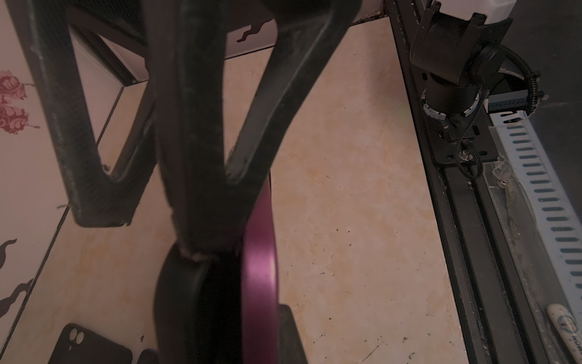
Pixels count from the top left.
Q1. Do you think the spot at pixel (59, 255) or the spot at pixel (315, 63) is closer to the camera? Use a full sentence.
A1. The nearer to the camera, of the spot at pixel (59, 255) and the spot at pixel (315, 63), is the spot at pixel (315, 63).

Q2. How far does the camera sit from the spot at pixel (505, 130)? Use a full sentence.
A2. The range from the camera to the spot at pixel (505, 130) is 40.7 centimeters.

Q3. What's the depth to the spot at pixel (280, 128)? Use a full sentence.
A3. The spot at pixel (280, 128) has a depth from the camera of 6.9 centimeters.

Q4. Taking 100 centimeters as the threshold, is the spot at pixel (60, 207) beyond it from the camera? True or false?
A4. False

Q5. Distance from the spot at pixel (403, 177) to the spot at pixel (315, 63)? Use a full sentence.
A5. Going straight from the spot at pixel (315, 63) to the spot at pixel (403, 177) covers 37.4 centimeters.

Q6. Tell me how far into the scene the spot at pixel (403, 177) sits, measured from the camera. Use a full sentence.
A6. The distance between the camera and the spot at pixel (403, 177) comes out to 41.5 centimeters.

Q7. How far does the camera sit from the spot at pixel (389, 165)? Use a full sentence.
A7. From the look of it, the spot at pixel (389, 165) is 42.9 centimeters from the camera.

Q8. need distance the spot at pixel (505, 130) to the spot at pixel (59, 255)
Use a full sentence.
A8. As the crow flies, the spot at pixel (505, 130) to the spot at pixel (59, 255) is 78.4 centimeters.

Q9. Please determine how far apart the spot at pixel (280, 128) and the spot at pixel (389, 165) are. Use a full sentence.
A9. Taking depth into account, the spot at pixel (280, 128) and the spot at pixel (389, 165) are 38.7 centimeters apart.

